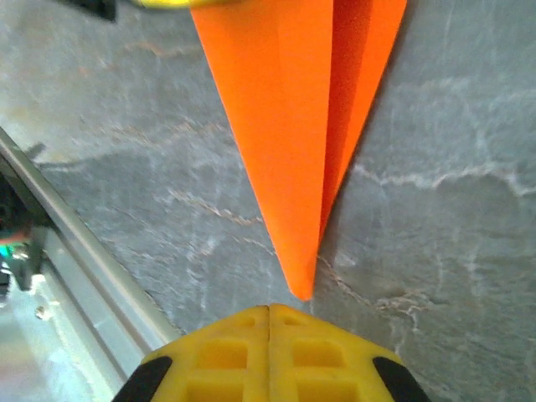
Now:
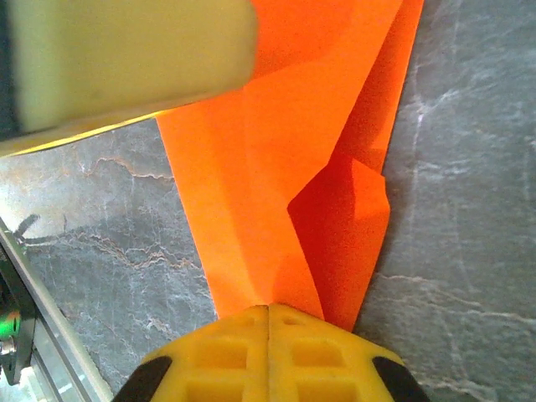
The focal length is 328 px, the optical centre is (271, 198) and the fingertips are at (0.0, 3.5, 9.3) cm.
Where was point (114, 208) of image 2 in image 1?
[136, 95]
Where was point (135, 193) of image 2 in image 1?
[160, 72]
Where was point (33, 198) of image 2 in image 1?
[45, 108]
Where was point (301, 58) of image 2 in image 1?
out of view
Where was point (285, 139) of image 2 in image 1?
out of view
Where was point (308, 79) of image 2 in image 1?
out of view
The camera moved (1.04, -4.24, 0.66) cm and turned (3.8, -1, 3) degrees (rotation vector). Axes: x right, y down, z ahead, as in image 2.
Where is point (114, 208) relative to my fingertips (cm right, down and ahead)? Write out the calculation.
In image 1: (136, 95)
Lens distortion: small
With the camera's turn undone = (136, 95) rotated by (-3.8, 1, -3) degrees = (140, 126)
Disparity in y = 126 - 208 = -82 px
Pixels from centre = 126 - 198 = -72 px
Depth = (focal length · move down - pixels from centre · move ahead) / disparity = (328 · (-4.24) - (-72) · 0.66) / (-82) = (-1390.72 - (-47.52)) / (-82) = -1343.2 / (-82) = 16.4 cm
Right of the camera = (x - centre x) · depth / focal length = (114 - 271) · 16.4 / 328 = -7.8 cm
Down from the camera = (y - centre y) · depth / focal length = (208 - 198) · 16.4 / 328 = 0.5 cm
From the fingertips = (right, down, depth) - fingertips = (-7.8, 0.5, 16.4) - (0.0, 3.5, 9.3) = (-7.8, -3.0, 7.1) cm
If I closed now, would that point be between the fingertips? no
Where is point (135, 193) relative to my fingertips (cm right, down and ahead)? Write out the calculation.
In image 1: (160, 72)
Lens distortion: small
With the camera's turn undone = (160, 72) rotated by (-3.8, 1, -3) degrees = (163, 103)
Disparity in y = 103 - 193 = -90 px
Pixels from centre = 103 - 198 = -95 px
Depth = (focal length · move down - pixels from centre · move ahead) / disparity = (328 · (-4.24) - (-95) · 0.66) / (-90) = (-1390.72 - (-62.7)) / (-90) = -1328.02 / (-90) = 14.8 cm
Right of the camera = (x - centre x) · depth / focal length = (135 - 271) · 14.8 / 328 = -6.1 cm
Down from the camera = (y - centre y) · depth / focal length = (193 - 198) · 14.8 / 328 = -0.2 cm
From the fingertips = (right, down, depth) - fingertips = (-6.1, -0.2, 14.8) - (0.0, 3.5, 9.3) = (-6.1, -3.7, 5.5) cm
If I closed now, would that point be between the fingertips? no
